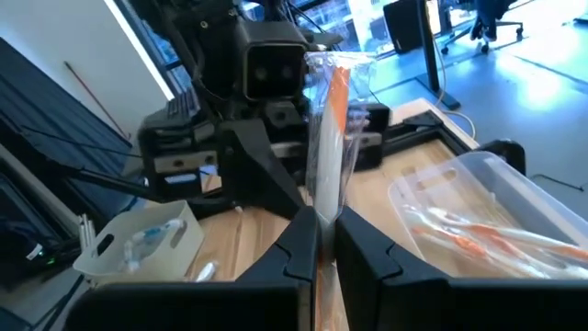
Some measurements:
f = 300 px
Prompt: Tell me if the surface at <433, 39> is nearer to the camera than 1.2 m. Answer yes or no.
Response: No.

Prompt: Tell me if the surface at <222, 59> is nearer to the camera than 0.1 m. Answer yes or no.
Response: No.

Prompt: Tell me if the surface at <117, 59> is nearer to the camera than 4 m. Answer yes or no.
Response: Yes.

Prompt: Tell me if the surface at <288, 34> is nearer to the camera than 0.1 m. Answer yes or no.
Response: No.

